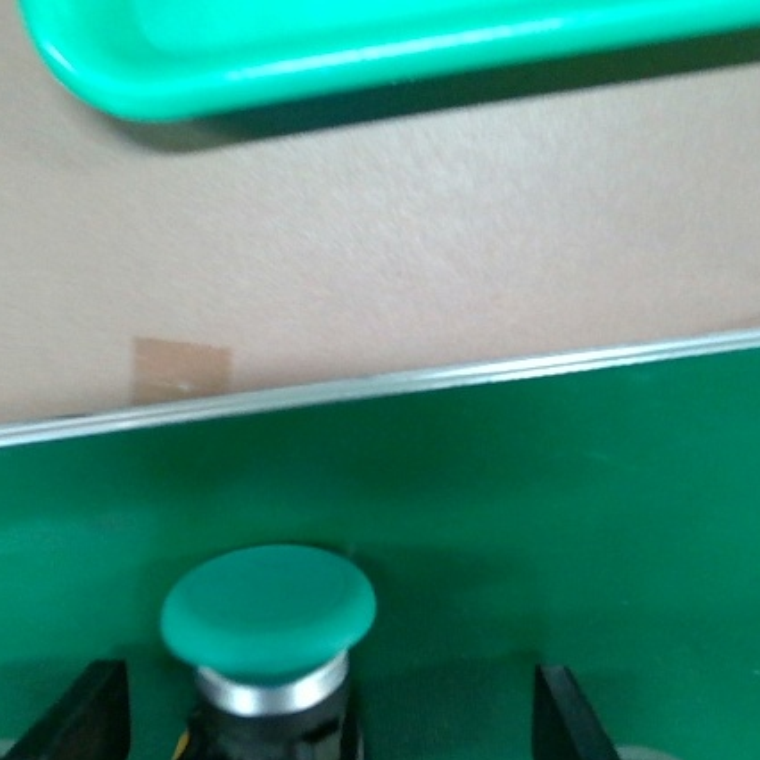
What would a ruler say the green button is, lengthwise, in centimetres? 4.0
